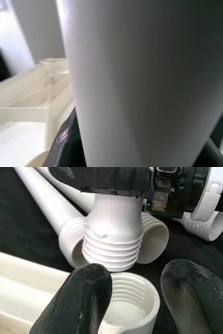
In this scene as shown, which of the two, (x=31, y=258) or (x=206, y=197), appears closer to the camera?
(x=206, y=197)

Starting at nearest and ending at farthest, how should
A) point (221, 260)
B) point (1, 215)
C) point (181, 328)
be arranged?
point (181, 328) < point (221, 260) < point (1, 215)

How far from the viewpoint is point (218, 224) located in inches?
10.95

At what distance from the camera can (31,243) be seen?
10.45 inches

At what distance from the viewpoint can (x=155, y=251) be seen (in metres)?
0.25

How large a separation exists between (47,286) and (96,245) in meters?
0.06

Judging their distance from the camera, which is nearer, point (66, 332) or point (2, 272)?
point (66, 332)

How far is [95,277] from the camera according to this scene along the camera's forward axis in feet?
0.28

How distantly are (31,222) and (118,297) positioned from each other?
0.16 m

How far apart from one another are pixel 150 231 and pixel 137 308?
0.262 ft

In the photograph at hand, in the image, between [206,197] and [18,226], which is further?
[18,226]

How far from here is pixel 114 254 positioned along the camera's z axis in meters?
0.19

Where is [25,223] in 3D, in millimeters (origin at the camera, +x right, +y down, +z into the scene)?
(-103, -32, 298)

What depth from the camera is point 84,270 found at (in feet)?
0.29

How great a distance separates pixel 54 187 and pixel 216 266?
0.26 metres

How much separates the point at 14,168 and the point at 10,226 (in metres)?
0.23

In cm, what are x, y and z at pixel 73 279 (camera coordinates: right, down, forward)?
(-1.2, 1.0, 8.0)

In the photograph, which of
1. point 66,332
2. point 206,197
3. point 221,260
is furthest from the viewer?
point 221,260

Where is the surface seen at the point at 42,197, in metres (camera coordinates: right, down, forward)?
(-0.088, -0.069, 0.319)

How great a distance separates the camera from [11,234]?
282 millimetres

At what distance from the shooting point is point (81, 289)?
7.3cm

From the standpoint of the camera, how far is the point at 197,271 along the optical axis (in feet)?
0.26

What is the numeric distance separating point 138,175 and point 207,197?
0.04 metres
